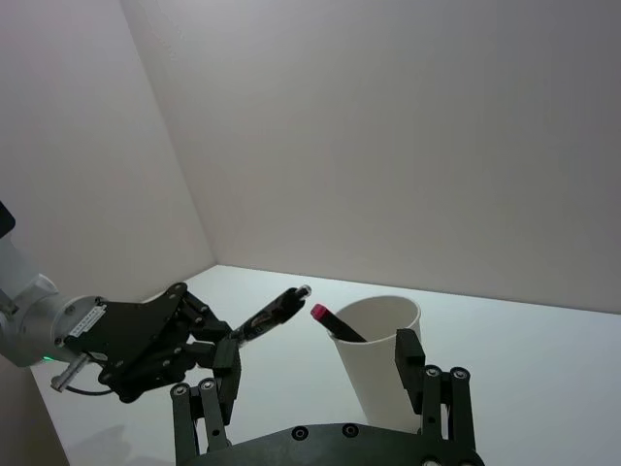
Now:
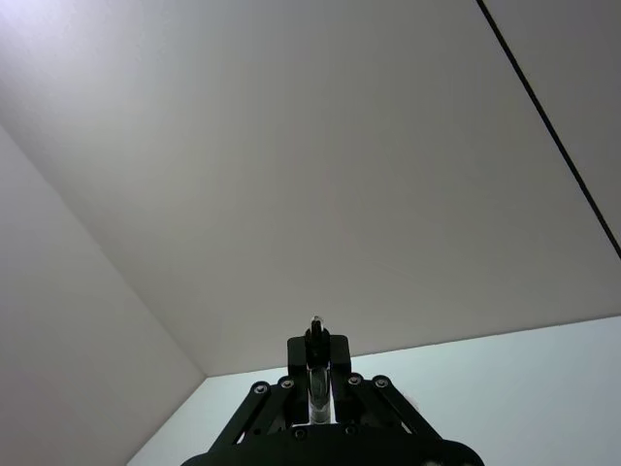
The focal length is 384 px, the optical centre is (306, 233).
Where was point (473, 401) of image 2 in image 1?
[452, 340]
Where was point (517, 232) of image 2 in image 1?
[562, 216]
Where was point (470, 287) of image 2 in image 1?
[492, 252]
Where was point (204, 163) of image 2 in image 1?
[296, 49]
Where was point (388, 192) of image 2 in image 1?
[459, 137]
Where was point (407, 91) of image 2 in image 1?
[524, 41]
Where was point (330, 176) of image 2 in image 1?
[411, 102]
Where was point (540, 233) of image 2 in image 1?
[583, 225]
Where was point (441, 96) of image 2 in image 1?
[555, 57]
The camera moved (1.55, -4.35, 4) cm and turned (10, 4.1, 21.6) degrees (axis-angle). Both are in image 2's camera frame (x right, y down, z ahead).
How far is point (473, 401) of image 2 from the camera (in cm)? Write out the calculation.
In image 1: (452, 340)
Lens distortion: small
Without the rotation = (452, 340) rotated by (-10, -4.1, -21.6) degrees = (471, 351)
Parallax in y = 351 − 401 = -50 px
Pixels from centre = 351 − 233 = 118 px
Depth = (focal length × move down − pixels from centre × move ahead) ÷ parallax = (384 × (-4.35) − 118 × 4) ÷ (-50) = (-1670.4 − 472) ÷ (-50) = -2142.4 ÷ (-50) = 42.8 cm
